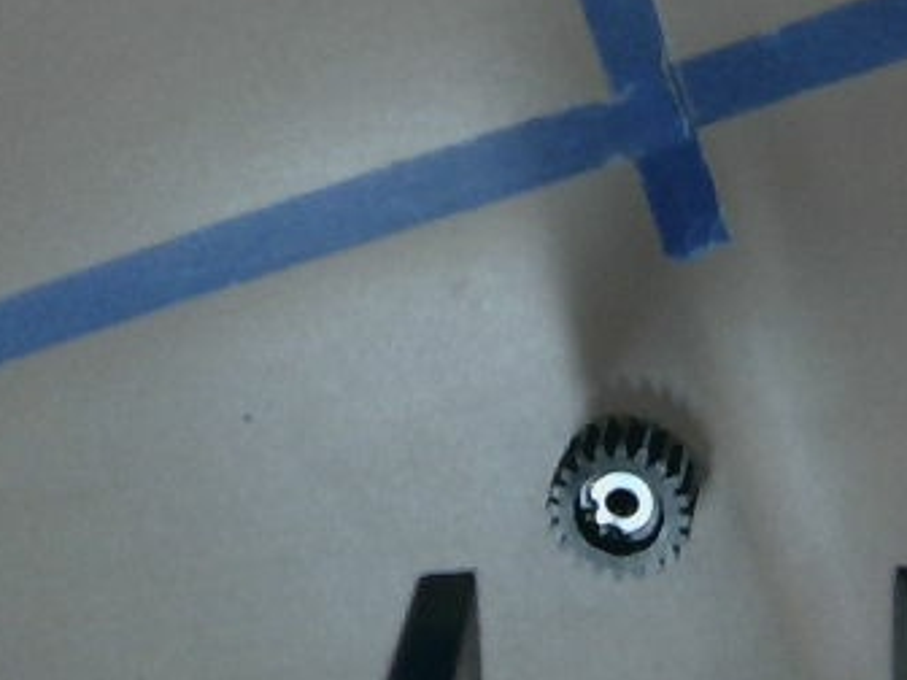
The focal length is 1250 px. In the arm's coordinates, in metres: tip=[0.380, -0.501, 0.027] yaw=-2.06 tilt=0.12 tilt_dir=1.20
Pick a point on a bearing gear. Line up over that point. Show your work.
Bearing gear: pixel (624, 489)
Where the gripper would land: (696, 544)
Offset right in the picture ≈ -0.011 m
Offset up in the picture ≈ 0.009 m
Picture right, in the arm's axes = (cos(yaw), sin(yaw)) = (cos(-2.06), sin(-2.06)) = (-0.470, -0.883)
Picture up, in the arm's axes = (-sin(yaw), cos(yaw)) = (0.883, -0.470)
Move = offset right × picture right + offset up × picture up = -0.011 × (-0.470, -0.883) + 0.009 × (0.883, -0.470) = (0.013, 0.005) m
New position = tip + move = (0.380, -0.501) + (0.013, 0.005) = (0.393, -0.496) m
Length of the move = √(0.013² + 0.005²) = 0.014 m
Lined up to begin with (within 0.02 m)? 0.014 < 0.02, so yes
